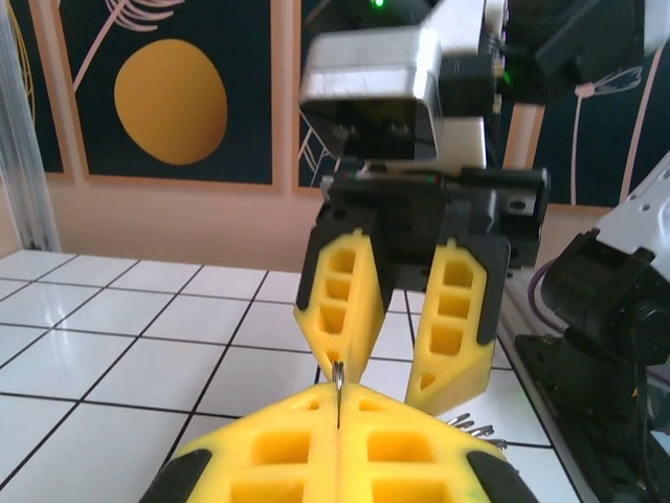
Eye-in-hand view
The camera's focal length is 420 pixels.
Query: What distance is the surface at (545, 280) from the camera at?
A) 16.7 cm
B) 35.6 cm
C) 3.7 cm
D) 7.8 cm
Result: B
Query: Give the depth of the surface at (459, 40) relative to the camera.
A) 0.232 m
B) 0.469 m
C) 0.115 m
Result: C
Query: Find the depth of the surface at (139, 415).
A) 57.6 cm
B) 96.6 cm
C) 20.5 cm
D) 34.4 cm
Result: D
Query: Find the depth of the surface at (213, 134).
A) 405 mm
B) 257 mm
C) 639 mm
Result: C
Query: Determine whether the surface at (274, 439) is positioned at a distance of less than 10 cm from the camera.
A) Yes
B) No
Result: A
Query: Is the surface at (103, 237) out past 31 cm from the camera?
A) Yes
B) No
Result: A
